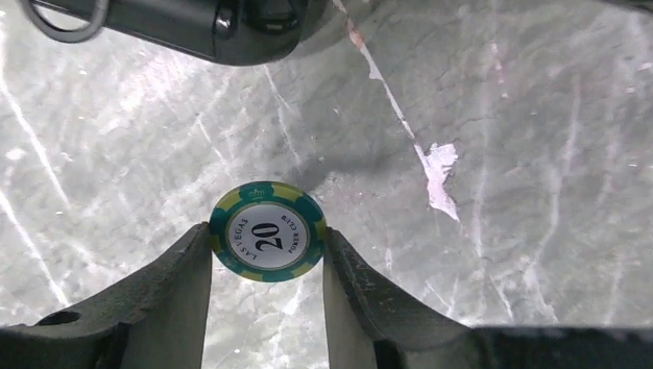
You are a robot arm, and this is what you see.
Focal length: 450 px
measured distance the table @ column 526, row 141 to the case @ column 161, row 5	5.2 in.
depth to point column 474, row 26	5.9 in.
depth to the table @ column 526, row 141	6.6 in.
